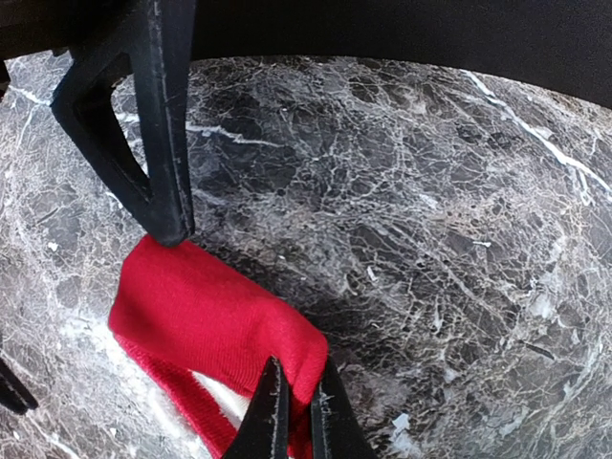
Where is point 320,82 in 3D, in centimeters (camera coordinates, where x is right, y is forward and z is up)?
(1.2, 15.8, 7.5)

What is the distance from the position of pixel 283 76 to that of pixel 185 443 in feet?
0.579

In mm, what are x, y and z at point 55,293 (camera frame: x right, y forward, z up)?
(-117, 128, -31)

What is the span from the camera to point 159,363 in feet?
0.348

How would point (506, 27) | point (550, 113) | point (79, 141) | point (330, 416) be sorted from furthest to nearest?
1. point (550, 113)
2. point (506, 27)
3. point (79, 141)
4. point (330, 416)

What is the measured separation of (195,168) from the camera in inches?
5.68

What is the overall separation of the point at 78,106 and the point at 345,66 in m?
0.132

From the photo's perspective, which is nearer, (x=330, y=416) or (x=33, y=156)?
(x=330, y=416)

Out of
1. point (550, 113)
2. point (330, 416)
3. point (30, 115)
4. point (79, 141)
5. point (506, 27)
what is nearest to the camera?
point (330, 416)

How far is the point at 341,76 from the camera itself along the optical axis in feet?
0.520

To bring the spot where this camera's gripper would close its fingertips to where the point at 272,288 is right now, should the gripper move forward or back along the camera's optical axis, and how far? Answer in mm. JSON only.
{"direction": "forward", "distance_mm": 29}

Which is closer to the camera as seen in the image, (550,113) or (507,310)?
(507,310)

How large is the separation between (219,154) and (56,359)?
0.125m

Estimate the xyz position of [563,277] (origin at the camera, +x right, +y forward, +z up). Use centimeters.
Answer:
(12.0, 11.3, -2.2)

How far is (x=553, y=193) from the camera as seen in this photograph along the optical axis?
0.127 metres

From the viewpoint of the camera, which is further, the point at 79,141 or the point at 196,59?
the point at 196,59

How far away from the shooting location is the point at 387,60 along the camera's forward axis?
161 mm

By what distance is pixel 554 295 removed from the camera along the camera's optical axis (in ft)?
0.362

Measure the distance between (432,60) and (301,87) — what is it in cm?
7.7

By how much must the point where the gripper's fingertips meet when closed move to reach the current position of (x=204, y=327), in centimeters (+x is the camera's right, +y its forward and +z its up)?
(-2.9, 0.2, 2.2)

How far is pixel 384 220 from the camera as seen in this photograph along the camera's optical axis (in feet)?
0.423

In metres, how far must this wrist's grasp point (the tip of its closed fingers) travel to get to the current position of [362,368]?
0.028

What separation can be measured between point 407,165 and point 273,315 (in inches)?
3.53

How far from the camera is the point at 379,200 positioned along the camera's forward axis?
0.132m

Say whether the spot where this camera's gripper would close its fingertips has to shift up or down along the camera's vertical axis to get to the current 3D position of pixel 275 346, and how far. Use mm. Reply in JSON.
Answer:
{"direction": "up", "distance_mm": 21}

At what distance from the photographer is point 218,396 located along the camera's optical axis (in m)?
0.104

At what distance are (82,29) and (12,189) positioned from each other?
146mm
